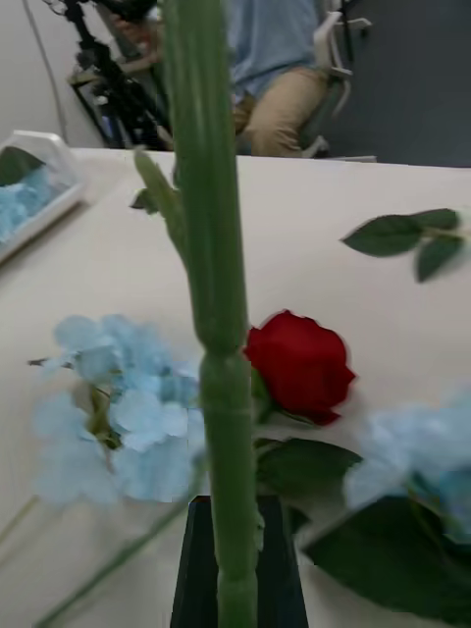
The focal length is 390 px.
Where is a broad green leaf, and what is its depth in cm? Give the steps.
Location: (383, 236)
Endpoints: (348, 245), (419, 227)
Span in pixels = sqrt((419 - 348)**2 + (245 - 227)**2) = 73 px
Real span ~ 6.6 cm
Depth = focal length * real span / span in pixels = 390 * 6.6 / 73 = 35.3 cm
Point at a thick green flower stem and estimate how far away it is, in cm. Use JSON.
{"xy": [195, 55], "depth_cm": 3.6}
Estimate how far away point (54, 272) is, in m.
0.594
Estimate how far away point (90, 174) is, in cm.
83.2
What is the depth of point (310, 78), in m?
1.199
